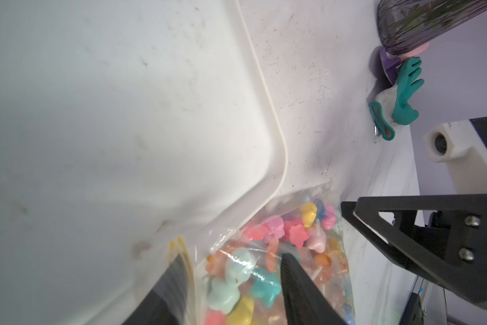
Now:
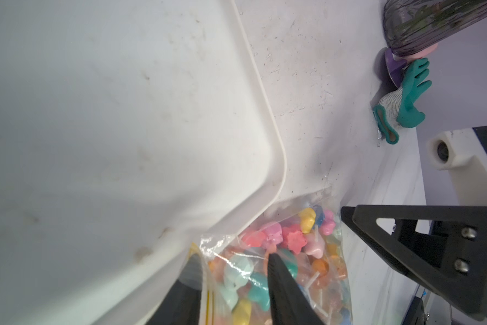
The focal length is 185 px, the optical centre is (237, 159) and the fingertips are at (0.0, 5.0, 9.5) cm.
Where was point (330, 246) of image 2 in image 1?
[331, 241]
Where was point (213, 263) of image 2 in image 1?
[214, 258]
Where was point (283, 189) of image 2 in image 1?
[284, 183]
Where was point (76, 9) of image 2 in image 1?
out of view
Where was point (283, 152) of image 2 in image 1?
[283, 143]
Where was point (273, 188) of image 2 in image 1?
[274, 181]
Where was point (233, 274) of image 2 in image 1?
[235, 269]
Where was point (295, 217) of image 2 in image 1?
[296, 211]
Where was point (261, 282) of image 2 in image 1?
[264, 276]
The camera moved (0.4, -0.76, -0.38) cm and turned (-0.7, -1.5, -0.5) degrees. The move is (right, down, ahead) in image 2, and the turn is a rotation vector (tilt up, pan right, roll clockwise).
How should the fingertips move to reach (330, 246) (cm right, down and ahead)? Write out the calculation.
Match in image 1: (331, 241)
Lens distortion: small
Without the rotation = (331, 241) rotated by (0.7, 1.5, 0.5) degrees = (336, 240)
Disparity in x = 336 − 330 = 6 px, too small to triangulate
Estimated depth ≈ 18.1 cm
Right of the camera ≈ 9.2 cm
Down from the camera ≈ 8.0 cm
Offset = (right, down, depth) − fingertips = (9.2, 8.0, 18.1) − (0.0, 5.0, 9.5) = (9.2, 3.0, 8.6) cm
If I closed now, would that point be between the fingertips? no
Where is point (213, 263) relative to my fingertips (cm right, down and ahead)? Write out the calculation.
Match in image 1: (214, 258)
Lens distortion: small
Without the rotation = (214, 258) rotated by (0.7, 1.5, 0.5) degrees = (218, 255)
Disparity in y = 255 − 263 = -8 px, too small to triangulate
Estimated depth ≈ 12.2 cm
Right of the camera ≈ -1.6 cm
Down from the camera ≈ 6.4 cm
Offset = (right, down, depth) − fingertips = (-1.6, 6.4, 12.2) − (0.0, 5.0, 9.5) = (-1.6, 1.4, 2.7) cm
If I closed now, would that point be between the fingertips? no
